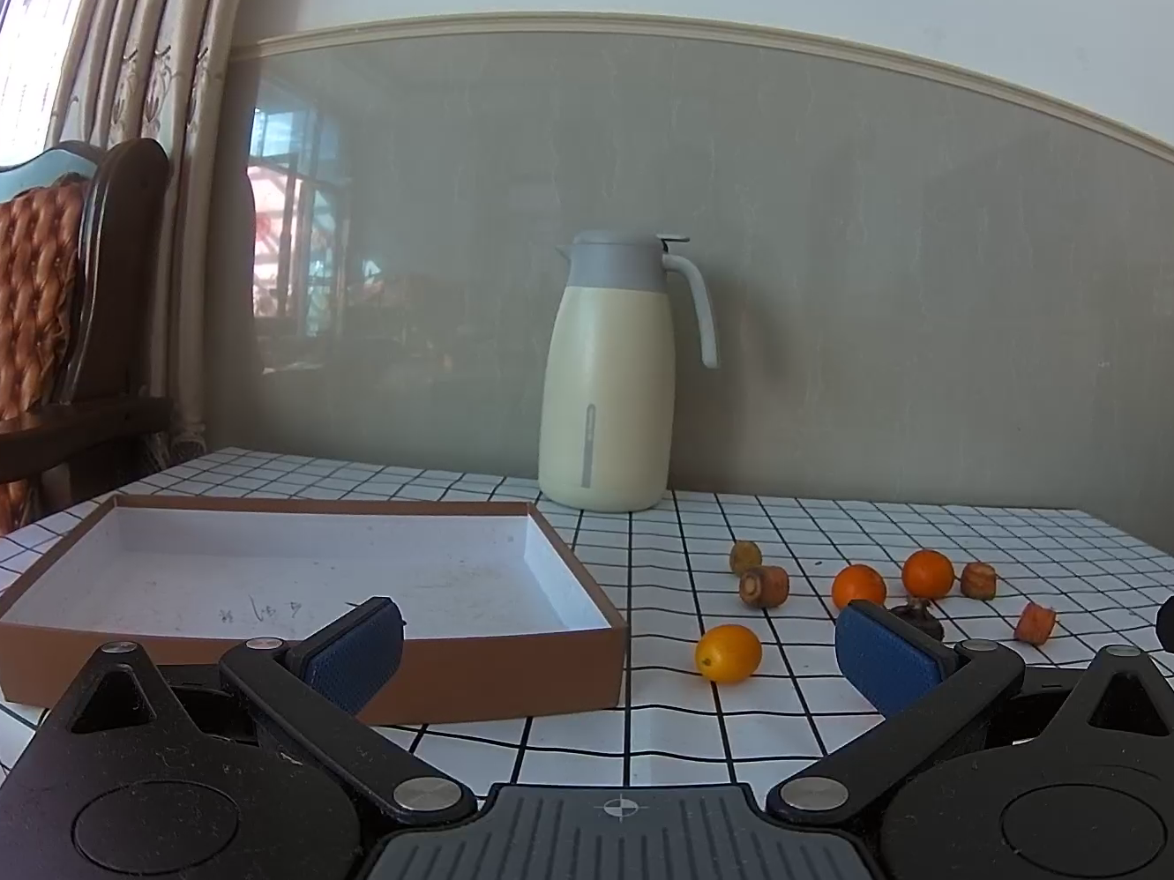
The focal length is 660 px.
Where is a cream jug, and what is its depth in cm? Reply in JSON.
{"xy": [609, 379], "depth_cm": 63.7}
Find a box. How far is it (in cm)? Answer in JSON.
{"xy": [129, 570], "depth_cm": 37.6}
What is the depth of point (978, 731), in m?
0.07
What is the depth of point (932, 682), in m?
0.10
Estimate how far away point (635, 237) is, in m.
0.63
